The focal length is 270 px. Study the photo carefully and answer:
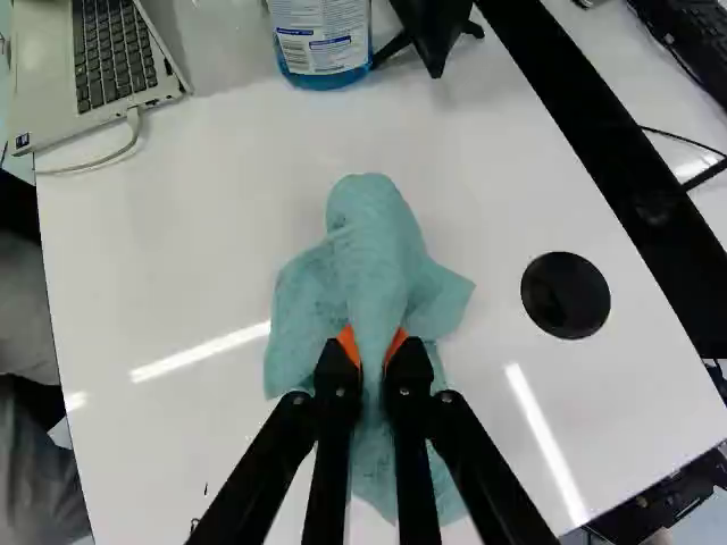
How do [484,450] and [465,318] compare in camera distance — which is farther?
[465,318]

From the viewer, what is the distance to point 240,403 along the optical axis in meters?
0.248

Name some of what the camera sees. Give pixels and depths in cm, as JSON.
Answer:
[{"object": "round black disc", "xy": [566, 295], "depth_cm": 26.8}, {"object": "open laptop", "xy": [108, 57], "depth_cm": 32.1}, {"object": "counter", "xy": [169, 273], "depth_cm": 27.6}]

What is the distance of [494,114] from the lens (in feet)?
1.032

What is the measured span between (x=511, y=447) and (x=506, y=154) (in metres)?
0.298

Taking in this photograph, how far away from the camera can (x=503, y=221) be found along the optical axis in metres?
0.286

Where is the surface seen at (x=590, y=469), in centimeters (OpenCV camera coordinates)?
(19.1, 16.4, 23.3)

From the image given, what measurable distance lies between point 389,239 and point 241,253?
0.194m

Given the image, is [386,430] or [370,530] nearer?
[386,430]

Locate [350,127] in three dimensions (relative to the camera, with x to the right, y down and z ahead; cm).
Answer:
(-2.6, -18.0, 31.2)

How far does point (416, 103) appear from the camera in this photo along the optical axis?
0.318 meters

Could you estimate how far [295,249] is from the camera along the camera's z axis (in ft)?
0.918

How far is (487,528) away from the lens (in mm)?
88

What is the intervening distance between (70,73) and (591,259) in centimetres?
65.0

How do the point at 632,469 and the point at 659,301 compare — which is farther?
the point at 659,301

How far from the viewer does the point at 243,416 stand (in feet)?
0.806

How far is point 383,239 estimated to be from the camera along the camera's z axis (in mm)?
150

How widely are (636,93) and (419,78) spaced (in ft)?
0.852
